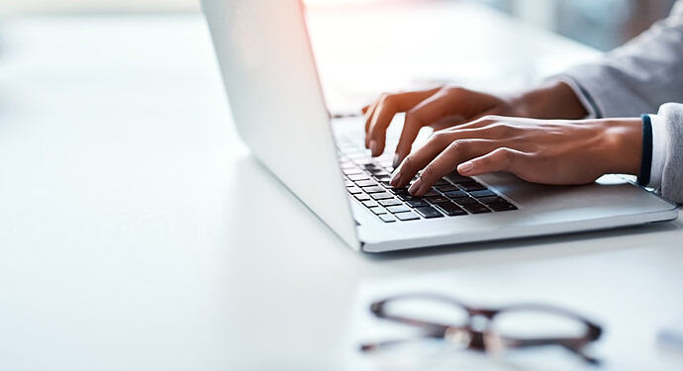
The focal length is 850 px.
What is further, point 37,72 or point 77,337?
point 37,72

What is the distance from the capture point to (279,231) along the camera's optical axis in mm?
796

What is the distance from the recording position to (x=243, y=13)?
2.73 feet

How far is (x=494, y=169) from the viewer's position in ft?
2.64

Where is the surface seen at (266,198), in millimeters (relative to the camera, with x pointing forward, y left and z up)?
(900, 79, -14)

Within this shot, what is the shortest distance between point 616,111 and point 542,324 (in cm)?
55

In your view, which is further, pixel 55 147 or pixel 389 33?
pixel 389 33

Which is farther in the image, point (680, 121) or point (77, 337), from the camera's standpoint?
point (680, 121)

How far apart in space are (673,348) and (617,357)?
41 mm

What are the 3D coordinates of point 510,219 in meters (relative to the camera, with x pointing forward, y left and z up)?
(0.75, -0.15, -0.03)

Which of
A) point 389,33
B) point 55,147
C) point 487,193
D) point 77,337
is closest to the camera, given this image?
point 77,337

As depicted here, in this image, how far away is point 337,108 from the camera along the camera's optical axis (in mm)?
1316

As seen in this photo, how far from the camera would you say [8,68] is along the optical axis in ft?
5.46

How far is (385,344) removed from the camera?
1.82 feet

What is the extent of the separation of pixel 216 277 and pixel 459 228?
0.69 feet

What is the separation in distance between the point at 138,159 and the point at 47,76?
0.63 m

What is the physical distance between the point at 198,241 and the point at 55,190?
26 centimetres

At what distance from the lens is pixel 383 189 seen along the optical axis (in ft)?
2.76

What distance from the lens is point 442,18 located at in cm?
225

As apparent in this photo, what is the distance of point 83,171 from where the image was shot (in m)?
1.02

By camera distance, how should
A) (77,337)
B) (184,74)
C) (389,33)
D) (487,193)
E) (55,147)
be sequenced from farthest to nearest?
(389,33) > (184,74) > (55,147) > (487,193) > (77,337)

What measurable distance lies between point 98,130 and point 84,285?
23.1 inches

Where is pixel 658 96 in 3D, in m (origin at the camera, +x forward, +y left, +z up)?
(1.09, -0.41, 0.11)
